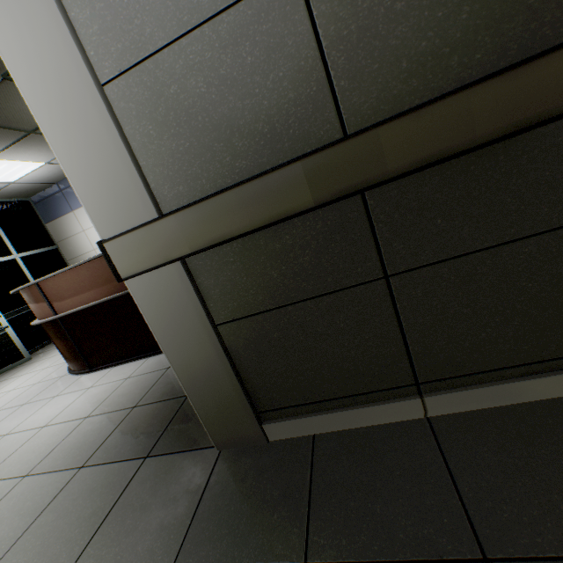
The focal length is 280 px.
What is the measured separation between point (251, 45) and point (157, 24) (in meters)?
0.32

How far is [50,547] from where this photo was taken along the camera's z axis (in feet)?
4.15

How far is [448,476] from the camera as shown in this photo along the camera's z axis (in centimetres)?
95

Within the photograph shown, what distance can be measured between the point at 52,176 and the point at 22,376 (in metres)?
4.22

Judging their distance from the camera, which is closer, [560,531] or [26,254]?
[560,531]

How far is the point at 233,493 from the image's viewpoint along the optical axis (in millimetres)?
1186

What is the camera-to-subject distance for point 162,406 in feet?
6.70

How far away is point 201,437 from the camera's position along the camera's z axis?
5.19 feet

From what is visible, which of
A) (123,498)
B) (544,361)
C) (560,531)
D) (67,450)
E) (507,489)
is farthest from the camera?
(67,450)

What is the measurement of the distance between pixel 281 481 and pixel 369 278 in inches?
35.5

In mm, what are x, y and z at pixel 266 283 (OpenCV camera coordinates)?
(-62, 9, 1131)

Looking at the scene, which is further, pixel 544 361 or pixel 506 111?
pixel 544 361

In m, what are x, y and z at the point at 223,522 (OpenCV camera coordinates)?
(-0.22, 0.93, 1.08)

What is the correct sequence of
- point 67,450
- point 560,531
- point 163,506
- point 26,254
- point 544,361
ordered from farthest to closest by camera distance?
point 26,254
point 67,450
point 163,506
point 544,361
point 560,531

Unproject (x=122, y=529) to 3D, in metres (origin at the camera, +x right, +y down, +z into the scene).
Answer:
(-0.69, 1.07, 1.22)

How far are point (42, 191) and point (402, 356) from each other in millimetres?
8709

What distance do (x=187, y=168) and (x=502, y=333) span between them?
1.31 metres

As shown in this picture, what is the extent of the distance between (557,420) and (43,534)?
2.26 m

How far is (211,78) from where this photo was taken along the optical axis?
92 centimetres

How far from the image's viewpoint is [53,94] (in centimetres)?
99

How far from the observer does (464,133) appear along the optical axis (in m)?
0.82

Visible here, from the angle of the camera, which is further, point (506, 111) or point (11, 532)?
point (11, 532)

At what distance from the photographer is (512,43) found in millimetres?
776
